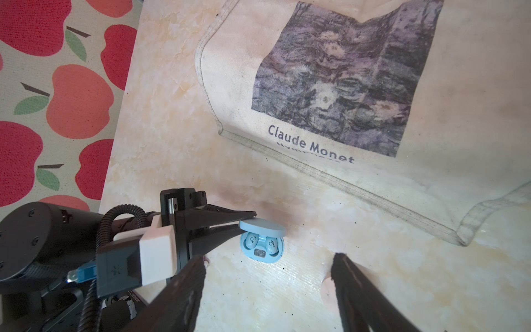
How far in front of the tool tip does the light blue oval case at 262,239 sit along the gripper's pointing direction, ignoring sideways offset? That'd be 97 millimeters.
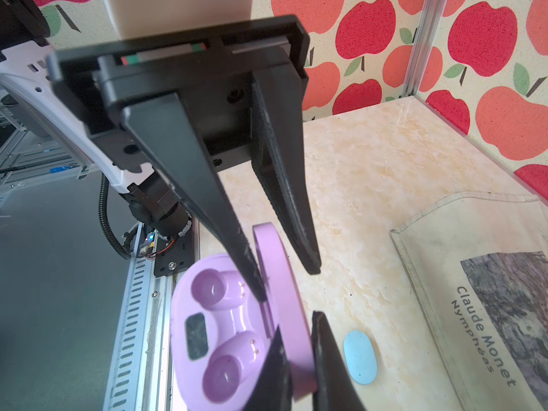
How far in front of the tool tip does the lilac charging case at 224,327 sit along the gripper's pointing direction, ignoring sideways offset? That'd be 7 millimeters.
